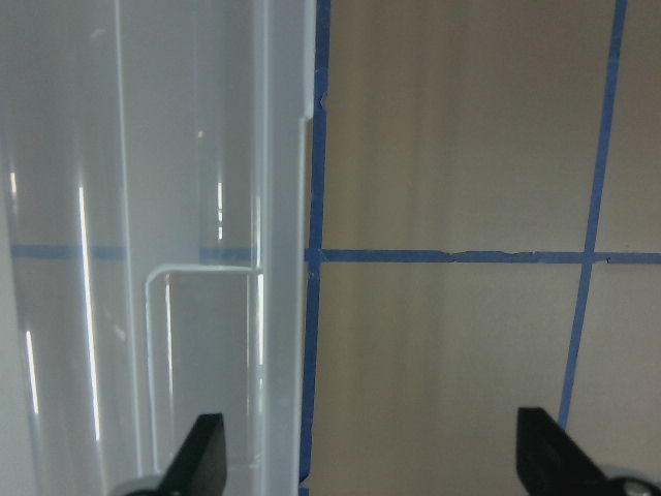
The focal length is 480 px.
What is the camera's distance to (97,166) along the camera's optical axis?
1.083 feet

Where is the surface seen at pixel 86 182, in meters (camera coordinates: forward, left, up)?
(0.331, 0.170, 0.045)

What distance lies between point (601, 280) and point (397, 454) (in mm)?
235

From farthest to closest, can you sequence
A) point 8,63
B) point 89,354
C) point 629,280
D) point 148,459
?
1. point 629,280
2. point 148,459
3. point 89,354
4. point 8,63

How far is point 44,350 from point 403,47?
1.125 ft

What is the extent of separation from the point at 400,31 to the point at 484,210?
151mm

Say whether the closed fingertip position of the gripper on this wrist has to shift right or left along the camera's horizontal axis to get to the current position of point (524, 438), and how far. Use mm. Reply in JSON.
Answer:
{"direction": "right", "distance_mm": 44}

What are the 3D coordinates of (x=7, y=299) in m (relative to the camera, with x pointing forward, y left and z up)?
(0.339, 0.230, -0.036)

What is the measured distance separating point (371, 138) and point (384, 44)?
0.218 feet

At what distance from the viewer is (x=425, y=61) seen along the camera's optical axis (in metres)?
0.353

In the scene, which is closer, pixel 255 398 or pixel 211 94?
pixel 211 94

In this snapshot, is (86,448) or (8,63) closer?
(8,63)

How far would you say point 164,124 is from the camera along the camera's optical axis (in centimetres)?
33.2

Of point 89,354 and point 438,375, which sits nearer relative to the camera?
point 89,354

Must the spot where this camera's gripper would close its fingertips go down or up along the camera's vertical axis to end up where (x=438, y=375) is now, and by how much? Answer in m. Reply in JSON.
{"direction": "down", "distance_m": 0.052}

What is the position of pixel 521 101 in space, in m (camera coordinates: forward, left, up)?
(0.372, -0.146, 0.113)

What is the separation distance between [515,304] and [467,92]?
0.593ft

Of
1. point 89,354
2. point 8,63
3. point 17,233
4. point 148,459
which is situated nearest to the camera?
point 8,63

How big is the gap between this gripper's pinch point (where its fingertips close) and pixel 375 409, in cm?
26.3

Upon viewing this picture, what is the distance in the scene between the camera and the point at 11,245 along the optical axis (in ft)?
1.087

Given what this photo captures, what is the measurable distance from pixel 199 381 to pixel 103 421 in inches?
3.09

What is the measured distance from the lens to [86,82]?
318mm

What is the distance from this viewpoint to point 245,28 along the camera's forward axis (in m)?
0.328

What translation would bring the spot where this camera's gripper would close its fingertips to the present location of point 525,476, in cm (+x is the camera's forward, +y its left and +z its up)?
(-2.0, -4.5, -0.9)

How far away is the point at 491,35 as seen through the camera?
35.7 cm

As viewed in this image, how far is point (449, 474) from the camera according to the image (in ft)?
1.435

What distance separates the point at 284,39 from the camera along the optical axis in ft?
1.094
